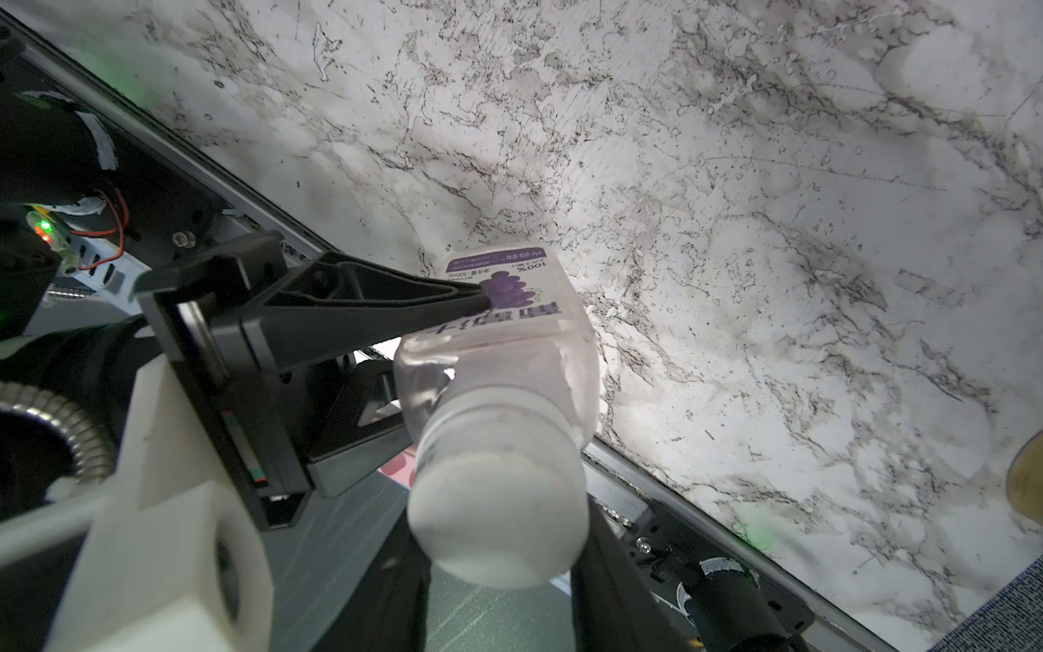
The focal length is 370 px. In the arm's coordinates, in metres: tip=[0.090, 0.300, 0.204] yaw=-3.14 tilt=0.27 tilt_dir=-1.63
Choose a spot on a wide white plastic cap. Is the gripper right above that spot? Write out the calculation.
Wide white plastic cap: pixel (497, 499)
Spot straight below the gripper: (510, 524)
Error right in the picture ≈ -0.003 m
Error up in the picture ≈ 0.021 m
Picture right, in the arm's axes = (cos(yaw), sin(yaw)) = (cos(-3.14), sin(-3.14)) = (-1.000, -0.002)
Picture up, in the arm's axes = (-sin(yaw), cos(yaw)) = (0.002, -1.000)
Move = error right × picture right + error up × picture up = -0.003 × (-1.000, -0.002) + 0.021 × (0.002, -1.000) = (0.003, -0.021) m
Goal = tip + move = (0.090, 0.300) + (0.003, -0.021) = (0.093, 0.279) m
Length of the move = √(0.003² + (-0.021)²) = 0.021 m
Lined up (within 0.02 m)? 0.021 ≥ 0.02, so no
